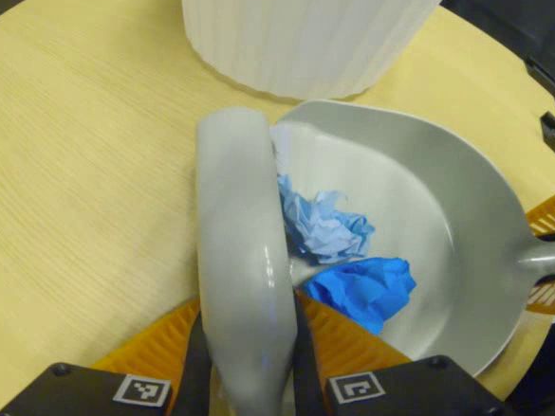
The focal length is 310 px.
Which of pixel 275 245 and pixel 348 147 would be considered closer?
pixel 275 245

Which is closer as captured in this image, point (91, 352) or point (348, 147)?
point (91, 352)

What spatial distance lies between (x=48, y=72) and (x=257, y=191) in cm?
20.5

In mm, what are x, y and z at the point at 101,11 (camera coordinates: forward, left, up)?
(193, 164, 206)

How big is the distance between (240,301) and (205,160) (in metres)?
0.071

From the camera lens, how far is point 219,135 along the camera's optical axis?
0.133 meters

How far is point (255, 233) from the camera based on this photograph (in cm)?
12.1

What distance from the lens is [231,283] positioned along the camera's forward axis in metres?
0.115

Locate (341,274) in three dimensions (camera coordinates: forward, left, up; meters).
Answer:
(0.154, -0.033, -0.040)

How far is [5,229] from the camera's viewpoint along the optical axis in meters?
0.133

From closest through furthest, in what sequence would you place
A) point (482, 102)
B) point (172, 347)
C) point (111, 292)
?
point (172, 347), point (111, 292), point (482, 102)

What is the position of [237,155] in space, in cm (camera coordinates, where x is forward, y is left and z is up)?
(13.1, 1.7, 2.6)

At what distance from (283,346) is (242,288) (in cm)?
3.2

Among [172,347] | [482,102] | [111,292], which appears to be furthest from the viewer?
[482,102]

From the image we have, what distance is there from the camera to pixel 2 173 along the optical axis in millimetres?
140

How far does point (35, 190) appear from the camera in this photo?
14.4 centimetres

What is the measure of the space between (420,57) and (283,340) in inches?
12.23

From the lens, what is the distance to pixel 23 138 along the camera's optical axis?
0.149 meters

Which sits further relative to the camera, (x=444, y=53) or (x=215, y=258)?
(x=444, y=53)

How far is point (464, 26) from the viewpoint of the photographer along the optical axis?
0.311 meters

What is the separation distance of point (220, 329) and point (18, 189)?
15.7cm

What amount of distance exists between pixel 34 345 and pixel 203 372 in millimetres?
127

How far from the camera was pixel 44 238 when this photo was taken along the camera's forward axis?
14.1 cm
